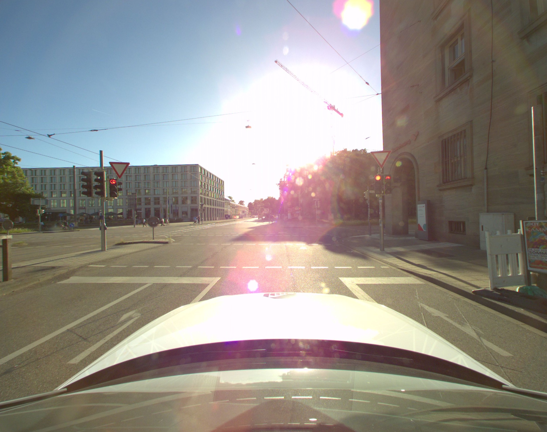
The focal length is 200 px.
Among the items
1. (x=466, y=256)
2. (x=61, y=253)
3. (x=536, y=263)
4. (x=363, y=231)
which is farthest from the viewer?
(x=363, y=231)

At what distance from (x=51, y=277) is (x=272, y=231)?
15741mm

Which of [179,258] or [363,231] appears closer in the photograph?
[179,258]

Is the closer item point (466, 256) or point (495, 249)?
point (495, 249)

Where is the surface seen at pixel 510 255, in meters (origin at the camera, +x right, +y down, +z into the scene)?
(4.20, 0.72, 3.68)

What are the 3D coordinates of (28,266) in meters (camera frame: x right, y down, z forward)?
(-7.67, 1.59, 6.31)

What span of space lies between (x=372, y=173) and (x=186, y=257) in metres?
43.0

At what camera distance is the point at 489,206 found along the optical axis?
23.7ft

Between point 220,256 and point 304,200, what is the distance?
3839cm

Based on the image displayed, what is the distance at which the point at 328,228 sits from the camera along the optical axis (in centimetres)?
2181

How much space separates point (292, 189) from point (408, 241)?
36.8m

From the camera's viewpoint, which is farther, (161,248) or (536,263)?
(161,248)

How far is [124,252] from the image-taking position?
8.79 meters

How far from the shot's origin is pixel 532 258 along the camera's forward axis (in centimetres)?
355

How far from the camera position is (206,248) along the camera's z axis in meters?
9.77

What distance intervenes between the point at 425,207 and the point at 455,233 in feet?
5.61

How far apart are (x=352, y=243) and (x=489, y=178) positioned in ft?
19.3

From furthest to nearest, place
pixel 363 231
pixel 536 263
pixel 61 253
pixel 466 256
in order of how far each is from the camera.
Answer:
pixel 363 231 > pixel 61 253 > pixel 466 256 > pixel 536 263

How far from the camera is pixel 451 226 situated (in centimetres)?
901

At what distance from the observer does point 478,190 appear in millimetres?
7649

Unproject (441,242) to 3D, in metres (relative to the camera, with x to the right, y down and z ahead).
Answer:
(7.24, 1.21, 9.01)

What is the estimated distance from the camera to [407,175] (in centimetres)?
1370

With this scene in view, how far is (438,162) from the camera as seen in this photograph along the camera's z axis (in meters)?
9.52
